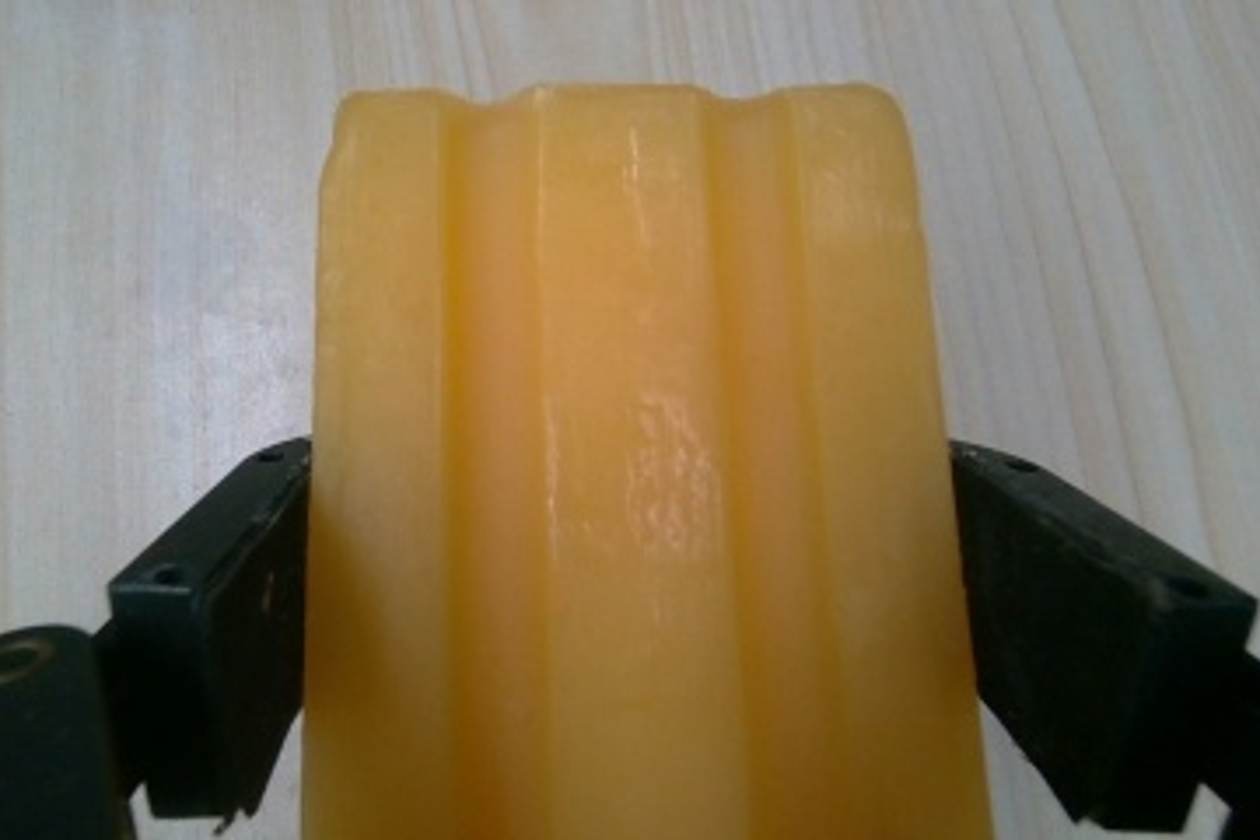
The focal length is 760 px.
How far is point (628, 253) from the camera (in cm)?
8.2
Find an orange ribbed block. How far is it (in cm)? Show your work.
Position in the image: (642, 624)
Endpoints: (316, 463), (946, 463)
Size in the image = 946 - 316 = 630 px
True size ~ 6.7 cm
Distance = focal length * true size / size in the image = 760 * 6.7 / 630 = 8.1 cm
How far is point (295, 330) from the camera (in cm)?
17.7
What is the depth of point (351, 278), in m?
0.08
